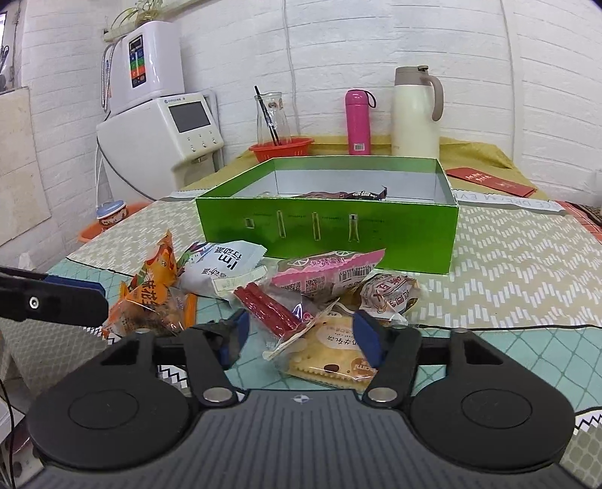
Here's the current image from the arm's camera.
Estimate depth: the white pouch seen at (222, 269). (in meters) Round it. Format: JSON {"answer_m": 0.25}
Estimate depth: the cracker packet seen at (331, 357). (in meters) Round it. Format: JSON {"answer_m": 0.16}
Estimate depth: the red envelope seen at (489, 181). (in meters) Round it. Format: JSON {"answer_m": 0.49}
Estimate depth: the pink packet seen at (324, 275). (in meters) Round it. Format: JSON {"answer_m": 0.19}
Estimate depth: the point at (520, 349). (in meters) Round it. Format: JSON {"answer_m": 0.15}
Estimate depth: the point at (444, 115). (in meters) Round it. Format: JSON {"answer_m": 0.66}
